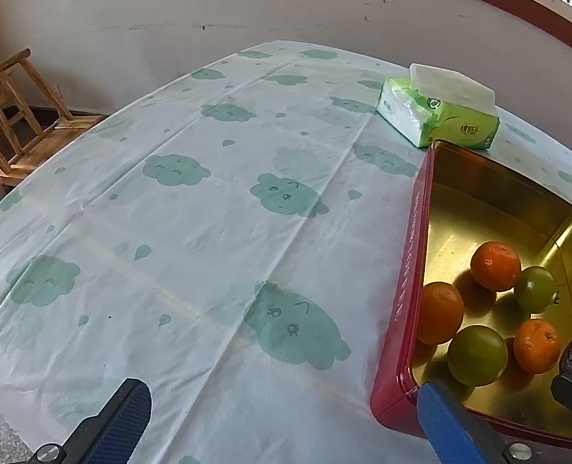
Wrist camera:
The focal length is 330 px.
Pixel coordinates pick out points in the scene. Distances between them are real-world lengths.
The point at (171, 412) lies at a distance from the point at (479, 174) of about 31.3 centimetres.
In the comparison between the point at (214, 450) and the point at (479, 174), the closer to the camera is the point at (214, 450).
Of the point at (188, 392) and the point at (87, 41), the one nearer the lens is the point at (188, 392).
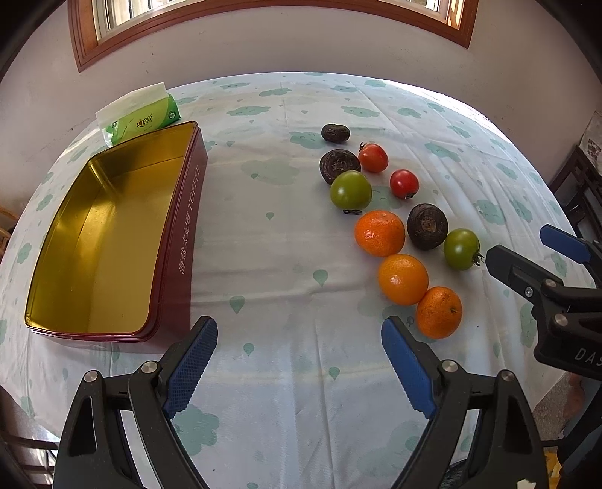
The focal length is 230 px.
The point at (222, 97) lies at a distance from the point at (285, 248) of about 39.2 centimetres.
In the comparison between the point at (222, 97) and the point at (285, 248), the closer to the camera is the point at (285, 248).
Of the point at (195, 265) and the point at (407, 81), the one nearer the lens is the point at (195, 265).
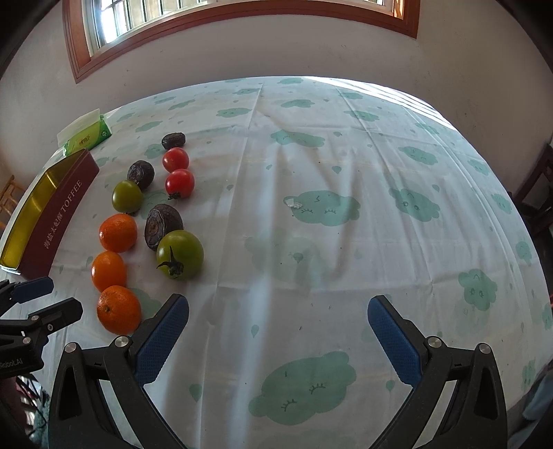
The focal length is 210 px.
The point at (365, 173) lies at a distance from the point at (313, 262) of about 13.2 centimetres.
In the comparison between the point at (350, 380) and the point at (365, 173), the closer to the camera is the point at (350, 380).
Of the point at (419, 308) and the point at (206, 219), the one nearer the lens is the point at (419, 308).
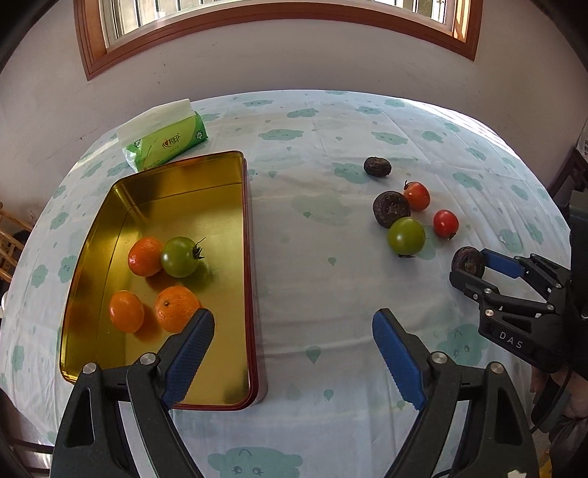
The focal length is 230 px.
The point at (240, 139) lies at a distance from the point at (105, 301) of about 30.7 centimetres.
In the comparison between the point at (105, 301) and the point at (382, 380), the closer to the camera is the point at (382, 380).
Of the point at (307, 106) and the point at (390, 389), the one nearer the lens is the point at (390, 389).
